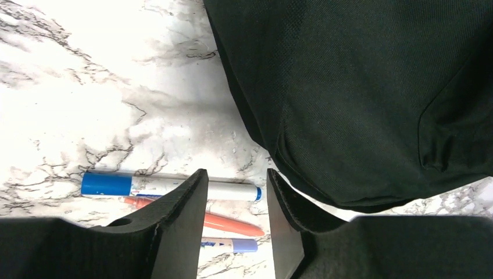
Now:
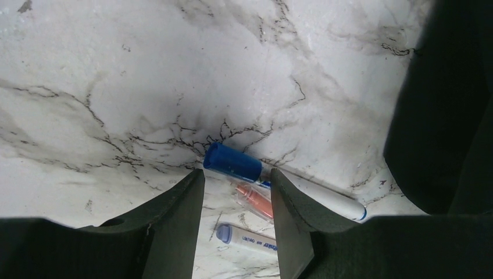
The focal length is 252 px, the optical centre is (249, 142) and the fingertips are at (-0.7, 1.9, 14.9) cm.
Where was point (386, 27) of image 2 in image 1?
[181, 42]
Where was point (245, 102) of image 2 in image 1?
[96, 131]
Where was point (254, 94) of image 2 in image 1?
[100, 123]
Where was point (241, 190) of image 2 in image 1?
[133, 202]
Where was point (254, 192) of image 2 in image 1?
[146, 199]
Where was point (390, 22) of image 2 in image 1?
[182, 38]
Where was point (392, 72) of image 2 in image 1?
[210, 72]
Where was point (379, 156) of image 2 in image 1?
[248, 138]
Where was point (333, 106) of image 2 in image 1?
[175, 112]
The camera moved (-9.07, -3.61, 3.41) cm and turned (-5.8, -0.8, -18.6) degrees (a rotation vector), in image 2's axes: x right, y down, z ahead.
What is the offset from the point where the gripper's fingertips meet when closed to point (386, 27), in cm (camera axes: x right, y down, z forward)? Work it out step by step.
Same point in image 1: (181, 42)
Lens distortion: small
Without the rotation = (181, 42) rotated by (5.8, 0.8, 18.6) degrees = (223, -5)
Parallax in x = 223 − 386 = -163 px
Pixels from centre = 223 − 249 = -26 px
Depth = (focal length × move right − pixels from centre × move ahead) ÷ parallax = (252 × (-9.07) − (-26) × 3.41) ÷ (-163) = (-2285.64 − (-88.66)) ÷ (-163) = -2196.98 ÷ (-163) = 13.5 cm
Right of the camera ≈ 7.5 cm
Down from the camera ≈ -6.3 cm
From the fingertips = (right, down, depth) − fingertips = (7.5, -6.3, 13.5) − (-0.7, 1.9, 14.9) = (8.2, -8.2, -1.4) cm
Between the fingers? no
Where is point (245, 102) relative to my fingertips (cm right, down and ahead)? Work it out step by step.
Same point in image 1: (96, 131)
Lens distortion: small
Without the rotation = (96, 131) rotated by (5.8, 0.8, 18.6) degrees = (114, 57)
Parallax in x = 114 − 245 = -131 px
Pixels from centre = 114 − 249 = -135 px
Depth = (focal length × move right − pixels from centre × move ahead) ÷ parallax = (252 × (-9.07) − (-135) × 3.41) ÷ (-131) = (-2285.64 − (-460.35)) ÷ (-131) = -1825.29 ÷ (-131) = 13.9 cm
Right of the camera = (x − centre x) × depth ÷ focal length = (245 − 249) × 13.9 ÷ 252 = -0.2 cm
Down from the camera = (y − centre y) × depth ÷ focal length = (102 − 142) × 13.9 ÷ 252 = -2.2 cm
From the fingertips = (right, down, depth) − fingertips = (-0.2, -2.2, 13.9) − (-0.7, 1.9, 14.9) = (0.5, -4.1, -1.0) cm
Between the fingers? no
